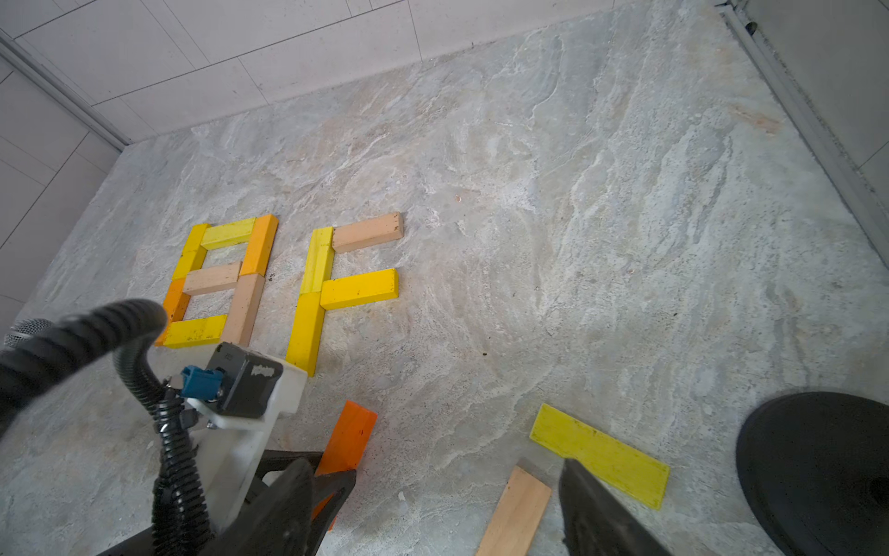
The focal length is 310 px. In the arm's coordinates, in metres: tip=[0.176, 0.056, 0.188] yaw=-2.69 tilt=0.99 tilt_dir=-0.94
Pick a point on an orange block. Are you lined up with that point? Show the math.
Orange block: at (350, 437)
Spot straight below the gripper: (491, 476)
Offset right in the picture ≈ -0.124 m
Offset up in the picture ≈ 0.028 m
Picture right, in the arm's axes = (cos(yaw), sin(yaw)) = (cos(-2.69), sin(-2.69)) = (-0.900, -0.436)
Picture up, in the arm's axes = (-sin(yaw), cos(yaw)) = (0.436, -0.900)
Move = offset right × picture right + offset up × picture up = -0.124 × (-0.900, -0.436) + 0.028 × (0.436, -0.900) = (0.124, 0.029) m
New position = tip + move = (0.176, 0.056) + (0.124, 0.029) = (0.300, 0.085) m
Length of the move = √(0.124² + 0.029²) = 0.127 m
Lined up (within 0.02 m)? 0.127 ≥ 0.02, so no
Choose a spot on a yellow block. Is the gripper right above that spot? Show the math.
Yellow block: at (616, 462)
Spot straight below the gripper: (491, 476)
Offset right in the picture ≈ 0.092 m
Offset up in the picture ≈ 0.009 m
Picture right, in the arm's axes = (cos(yaw), sin(yaw)) = (cos(-2.69), sin(-2.69)) = (-0.900, -0.436)
Picture up, in the arm's axes = (-sin(yaw), cos(yaw)) = (0.436, -0.900)
Move = offset right × picture right + offset up × picture up = 0.092 × (-0.900, -0.436) + 0.009 × (0.436, -0.900) = (-0.079, -0.048) m
New position = tip + move = (0.176, 0.056) + (-0.079, -0.048) = (0.097, 0.008) m
Length of the move = √((-0.079)² + (-0.048)²) = 0.092 m
Lined up (within 0.02 m)? 0.092 ≥ 0.02, so no
